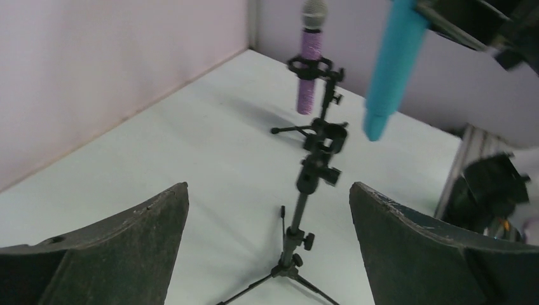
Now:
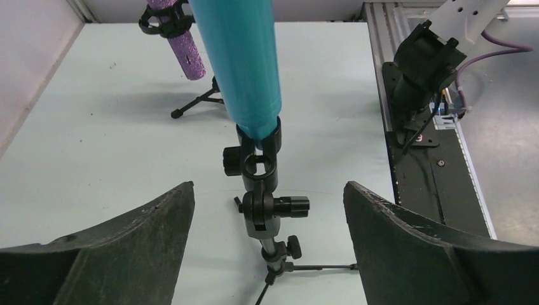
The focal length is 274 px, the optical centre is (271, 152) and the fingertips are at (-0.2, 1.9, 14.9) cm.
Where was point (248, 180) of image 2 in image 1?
[315, 148]
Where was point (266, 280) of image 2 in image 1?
[272, 270]
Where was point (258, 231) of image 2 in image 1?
[304, 181]
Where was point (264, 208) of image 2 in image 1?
[314, 167]
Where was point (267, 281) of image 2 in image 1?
[273, 271]
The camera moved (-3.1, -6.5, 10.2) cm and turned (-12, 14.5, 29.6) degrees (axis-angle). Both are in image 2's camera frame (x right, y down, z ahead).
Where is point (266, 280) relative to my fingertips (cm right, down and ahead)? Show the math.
Match in image 1: (272, 270)
Lens distortion: small
Corrected for the turn = (272, 270) rotated by (12, -14.5, -29.6) degrees = (248, 212)
Parallax in y = 212 - 280 = -68 px
Pixels from centre = 212 - 152 = 60 px
Depth = (focal length * move down - pixels from centre * move ahead) / parallax = (274 * (-6.5) - 60 * 10.2) / (-68) = (-1781 - 612) / (-68) = -2393 / (-68) = 35.2 cm
Right of the camera = (x - centre x) * depth / focal length = (266 - 271) * 35.2 / 274 = -0.6 cm
Down from the camera = (y - centre y) * depth / focal length = (280 - 152) * 35.2 / 274 = 16.4 cm
Offset = (right, down, depth) - fingertips = (-0.6, 16.4, 35.2) - (-0.2, 1.9, 14.9) = (-0.4, 14.5, 20.3) cm
If I closed now, would that point be between the fingertips? no
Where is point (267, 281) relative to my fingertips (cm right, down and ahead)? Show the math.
Match in image 1: (273, 271)
Lens distortion: small
Corrected for the turn = (273, 271) rotated by (12, -14.5, -29.6) degrees = (249, 212)
Parallax in y = 212 - 281 = -69 px
Pixels from centre = 212 - 152 = 60 px
Depth = (focal length * move down - pixels from centre * move ahead) / parallax = (274 * (-6.5) - 60 * 10.2) / (-69) = (-1781 - 612) / (-69) = -2393 / (-69) = 34.7 cm
Right of the camera = (x - centre x) * depth / focal length = (267 - 271) * 34.7 / 274 = -0.5 cm
Down from the camera = (y - centre y) * depth / focal length = (281 - 152) * 34.7 / 274 = 16.3 cm
Offset = (right, down, depth) - fingertips = (-0.5, 16.3, 34.7) - (-0.2, 1.9, 14.9) = (-0.3, 14.4, 19.8) cm
If I closed now, would that point be between the fingertips? no
